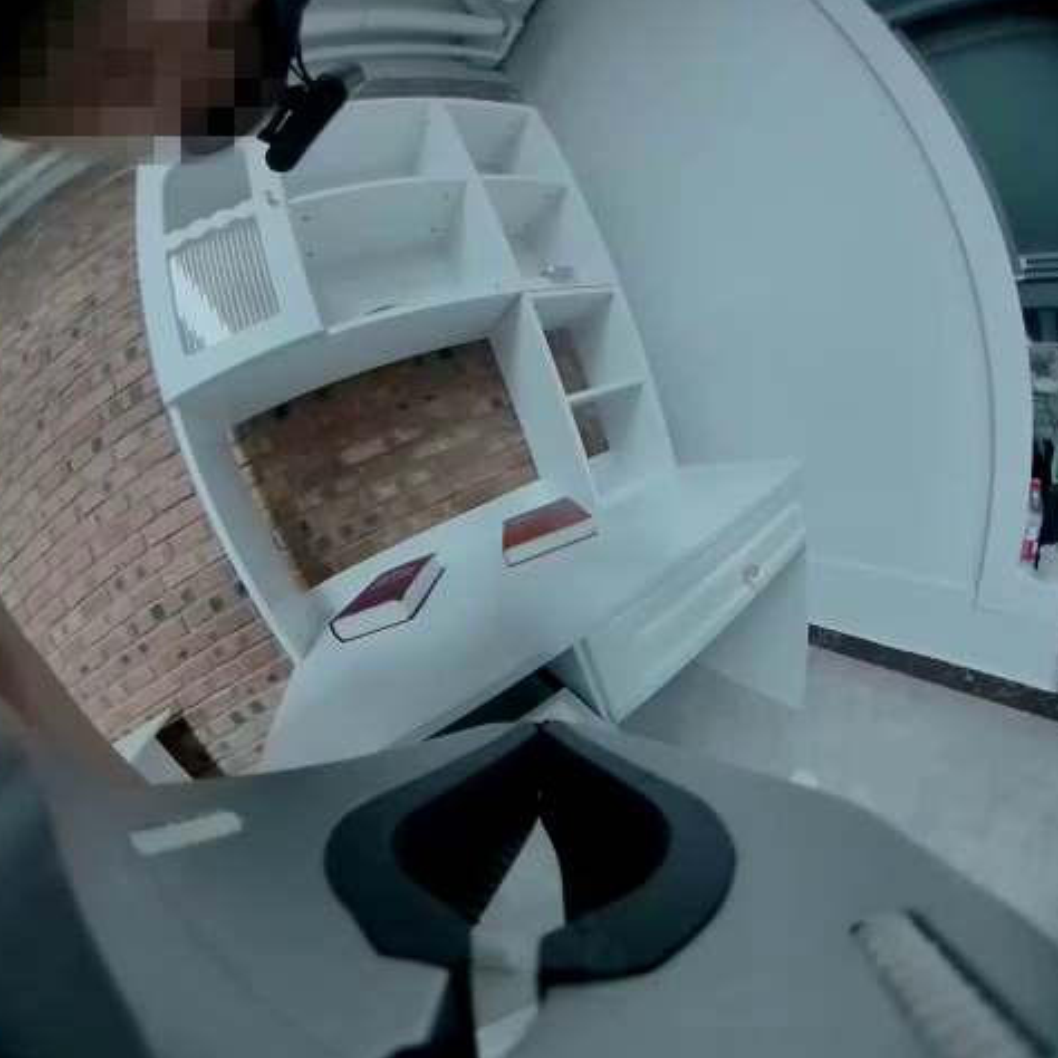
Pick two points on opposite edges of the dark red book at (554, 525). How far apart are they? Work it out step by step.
Actual size: about 16.6 cm
Edge pixels: (502, 545), (588, 513)
Size in pixels = sqrt((588 - 502)^2 + (545 - 513)^2) = 92 px
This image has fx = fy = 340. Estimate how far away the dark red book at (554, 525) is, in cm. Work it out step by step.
Depth = focal length * actual size / size in pixels = 340 * 16.6 / 92 = 61.3 cm
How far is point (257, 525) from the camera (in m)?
0.60
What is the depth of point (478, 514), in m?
0.87
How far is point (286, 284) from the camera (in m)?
0.40
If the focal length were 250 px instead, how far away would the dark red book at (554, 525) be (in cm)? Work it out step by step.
Depth = focal length * actual size / size in pixels = 250 * 16.6 / 92 = 45.1 cm
